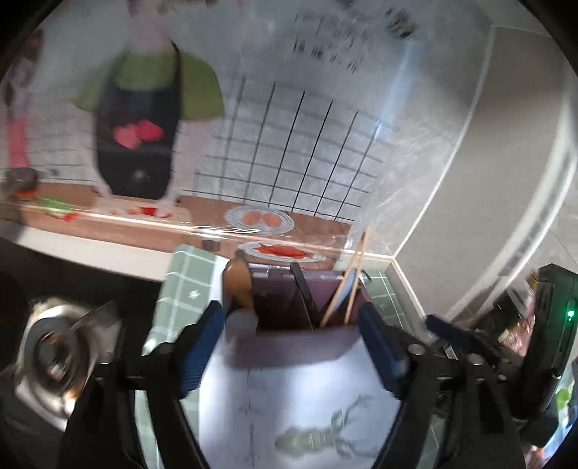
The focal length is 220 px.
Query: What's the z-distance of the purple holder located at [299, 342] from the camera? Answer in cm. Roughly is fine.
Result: 23 cm
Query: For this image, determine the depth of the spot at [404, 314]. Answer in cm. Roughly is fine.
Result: 39 cm
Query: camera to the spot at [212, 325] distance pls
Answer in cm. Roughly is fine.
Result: 10 cm
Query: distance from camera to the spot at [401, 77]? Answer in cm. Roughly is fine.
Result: 23 cm
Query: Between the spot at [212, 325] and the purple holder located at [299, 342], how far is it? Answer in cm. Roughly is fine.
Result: 16 cm
